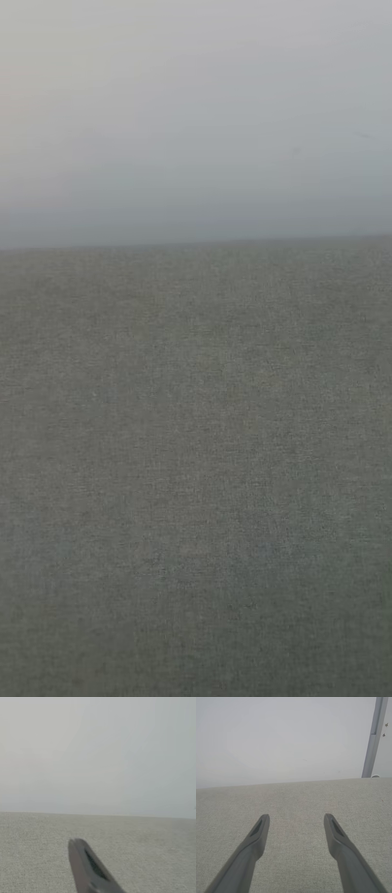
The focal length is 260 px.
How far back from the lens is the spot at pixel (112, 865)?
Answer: The spot at pixel (112, 865) sits 35.0 centimetres from the camera.
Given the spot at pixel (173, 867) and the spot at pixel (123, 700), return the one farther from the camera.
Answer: In terms of distance to the camera, between the spot at pixel (173, 867) and the spot at pixel (123, 700) the larger belongs to the spot at pixel (123, 700).
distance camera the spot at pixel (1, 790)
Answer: In camera coordinates, the spot at pixel (1, 790) has a depth of 59.5 centimetres.
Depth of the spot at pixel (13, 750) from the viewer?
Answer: The camera's distance to the spot at pixel (13, 750) comes out to 57.1 centimetres.
